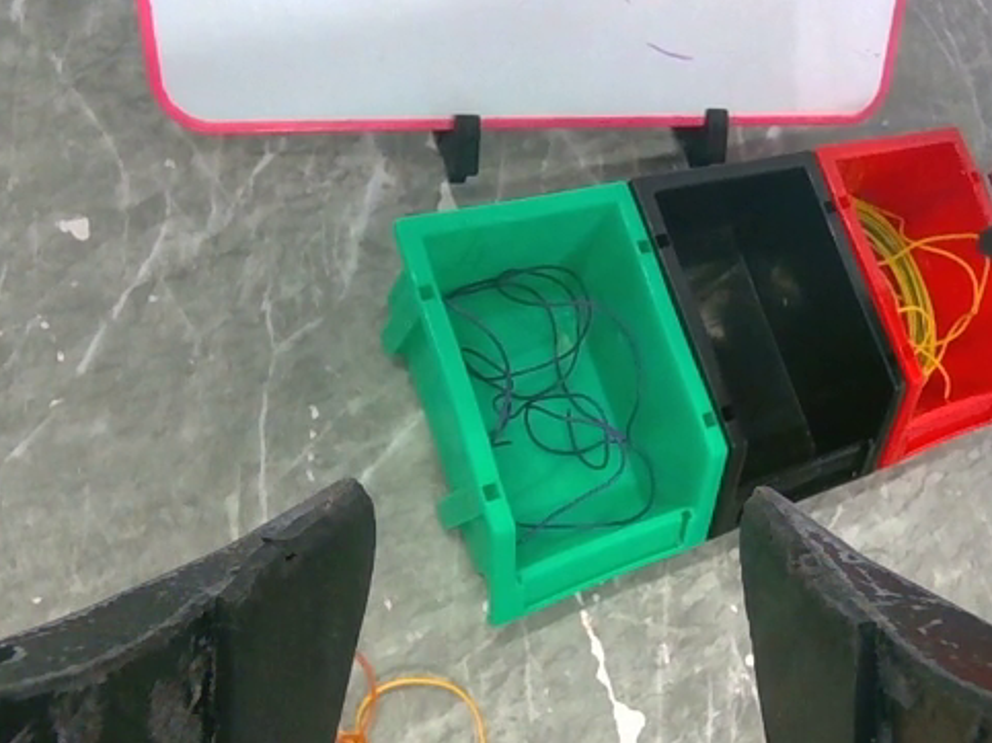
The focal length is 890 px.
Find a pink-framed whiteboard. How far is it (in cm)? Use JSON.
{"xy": [378, 11], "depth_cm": 42.8}
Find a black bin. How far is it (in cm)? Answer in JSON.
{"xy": [802, 374], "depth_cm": 52.8}
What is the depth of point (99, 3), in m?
0.435
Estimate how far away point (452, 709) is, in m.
0.414
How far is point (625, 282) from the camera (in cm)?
43.9
